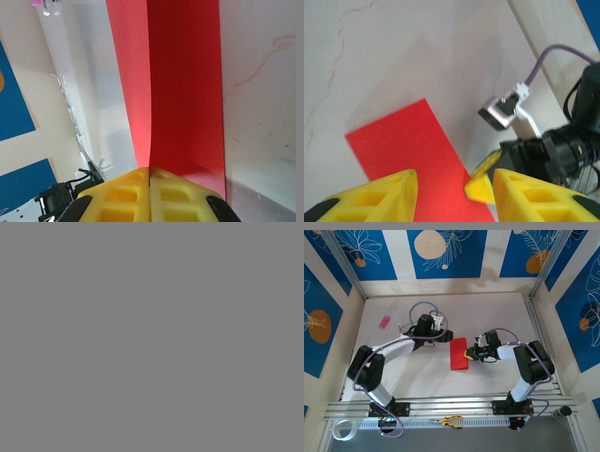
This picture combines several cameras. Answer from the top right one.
the red paper at (405, 143) left/right of gripper ... Left
